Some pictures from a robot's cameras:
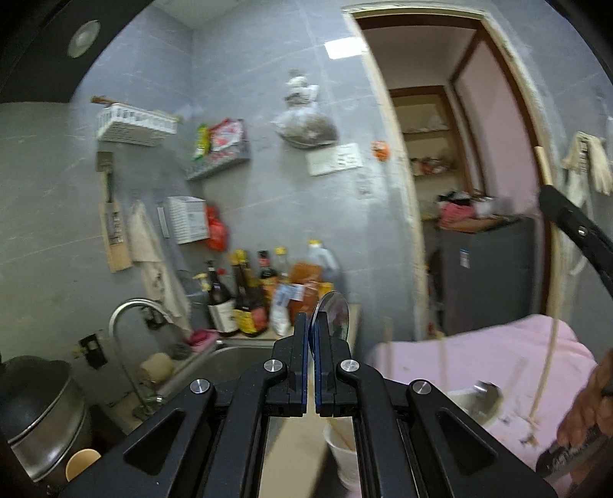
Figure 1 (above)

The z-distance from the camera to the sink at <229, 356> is 64.7 cm.
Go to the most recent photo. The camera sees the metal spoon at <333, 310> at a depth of 13.3 cm.
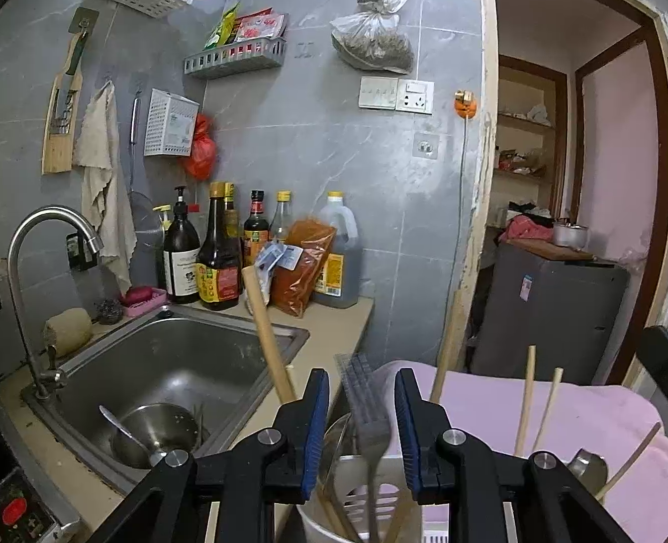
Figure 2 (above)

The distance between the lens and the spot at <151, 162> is 60.3 cm.
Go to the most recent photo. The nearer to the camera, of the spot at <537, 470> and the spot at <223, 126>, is the spot at <537, 470>.
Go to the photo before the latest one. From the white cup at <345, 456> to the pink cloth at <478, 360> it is 34.1 cm.
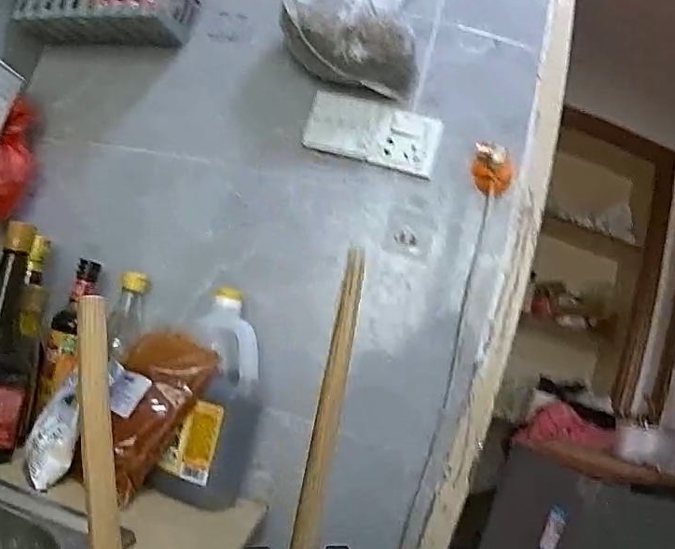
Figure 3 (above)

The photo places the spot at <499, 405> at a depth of 186.8 cm.
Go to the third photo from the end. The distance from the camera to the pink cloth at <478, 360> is 33.3 cm.
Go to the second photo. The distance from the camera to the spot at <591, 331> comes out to 93.2 cm.
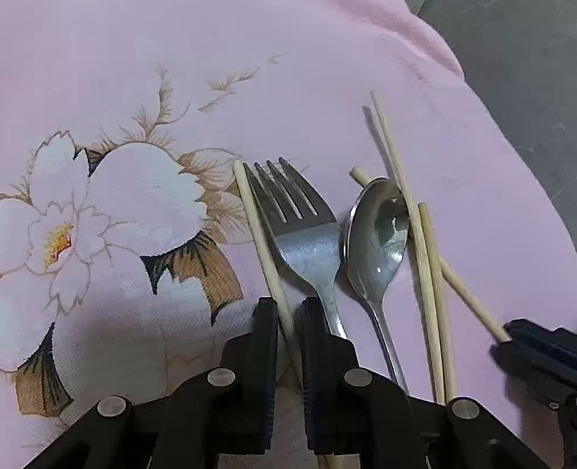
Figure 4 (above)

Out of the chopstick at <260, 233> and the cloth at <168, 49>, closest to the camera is the chopstick.
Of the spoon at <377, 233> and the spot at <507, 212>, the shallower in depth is the spoon at <377, 233>.
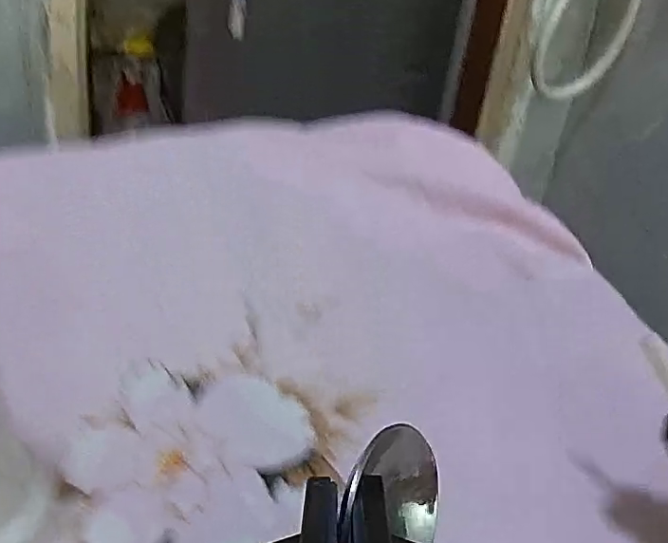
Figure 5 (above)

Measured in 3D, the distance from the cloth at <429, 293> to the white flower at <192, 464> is 16.1 cm.
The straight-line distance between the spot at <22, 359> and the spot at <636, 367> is 30.1 cm.
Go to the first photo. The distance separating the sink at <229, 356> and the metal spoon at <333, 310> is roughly 63.2 cm.
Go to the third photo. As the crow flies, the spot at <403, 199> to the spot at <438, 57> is 21.9 cm.
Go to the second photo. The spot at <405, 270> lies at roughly 71.4 cm from the camera.
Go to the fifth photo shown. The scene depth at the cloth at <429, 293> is 30.8 cm.
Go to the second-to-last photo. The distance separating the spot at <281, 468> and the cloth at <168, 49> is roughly 19.7 cm.
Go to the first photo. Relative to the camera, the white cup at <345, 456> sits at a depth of 16.1 cm.
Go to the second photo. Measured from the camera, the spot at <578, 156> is 131.7 cm away.
